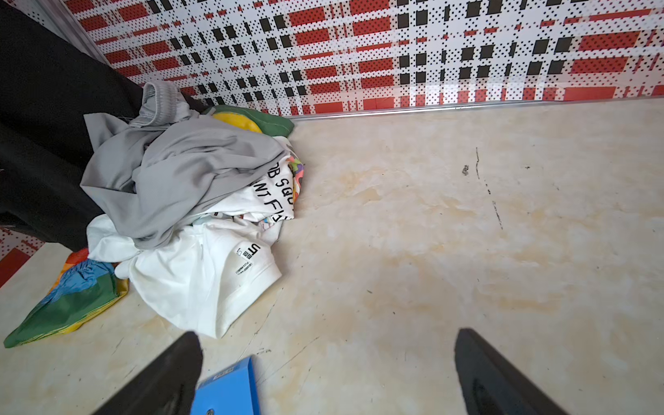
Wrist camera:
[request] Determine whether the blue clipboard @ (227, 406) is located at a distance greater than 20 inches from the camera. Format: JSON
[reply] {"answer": false}
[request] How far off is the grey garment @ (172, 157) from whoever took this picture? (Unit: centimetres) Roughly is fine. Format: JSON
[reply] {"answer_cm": 35}
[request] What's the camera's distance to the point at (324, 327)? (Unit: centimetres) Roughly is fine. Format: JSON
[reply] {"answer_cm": 31}
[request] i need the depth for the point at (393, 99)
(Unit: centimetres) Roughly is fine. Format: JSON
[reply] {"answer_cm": 57}
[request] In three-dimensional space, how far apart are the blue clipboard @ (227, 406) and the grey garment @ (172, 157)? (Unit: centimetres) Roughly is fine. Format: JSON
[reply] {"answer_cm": 27}
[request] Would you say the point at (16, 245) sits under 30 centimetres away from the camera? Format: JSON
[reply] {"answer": false}
